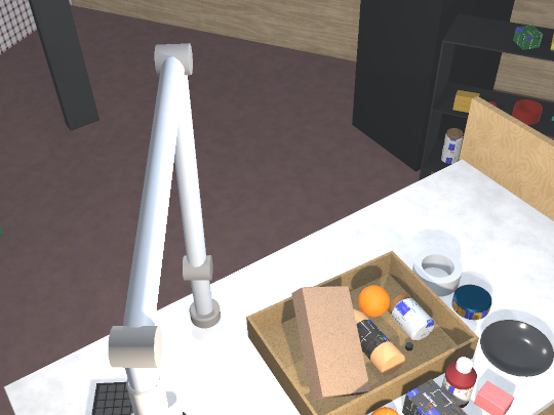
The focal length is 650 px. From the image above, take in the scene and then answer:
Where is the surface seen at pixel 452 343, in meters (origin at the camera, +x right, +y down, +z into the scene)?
(0.393, 0.307, 1.472)

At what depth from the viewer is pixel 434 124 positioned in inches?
112.93

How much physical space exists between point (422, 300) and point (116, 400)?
731 mm

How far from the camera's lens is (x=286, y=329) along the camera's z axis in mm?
1510

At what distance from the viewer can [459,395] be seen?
131.9 centimetres

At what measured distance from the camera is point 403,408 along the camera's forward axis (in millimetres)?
1335

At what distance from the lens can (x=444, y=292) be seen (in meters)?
1.569

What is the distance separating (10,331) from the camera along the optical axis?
8.775 feet

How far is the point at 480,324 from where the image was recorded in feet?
4.969

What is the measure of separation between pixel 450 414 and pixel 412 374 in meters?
0.111

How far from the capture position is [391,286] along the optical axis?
1601 mm

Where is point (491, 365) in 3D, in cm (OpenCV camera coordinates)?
(46.6, 34.5, 143.2)
